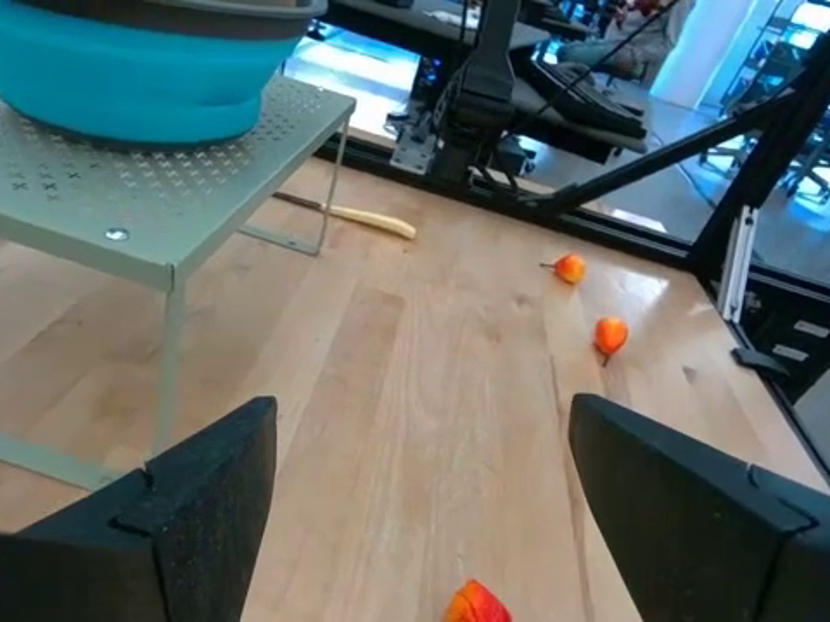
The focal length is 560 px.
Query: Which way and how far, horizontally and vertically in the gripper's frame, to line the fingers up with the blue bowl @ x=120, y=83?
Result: Left: 12.2 centimeters, up: 6.8 centimeters
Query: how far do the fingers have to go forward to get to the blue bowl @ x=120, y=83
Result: About 17.0 centimeters
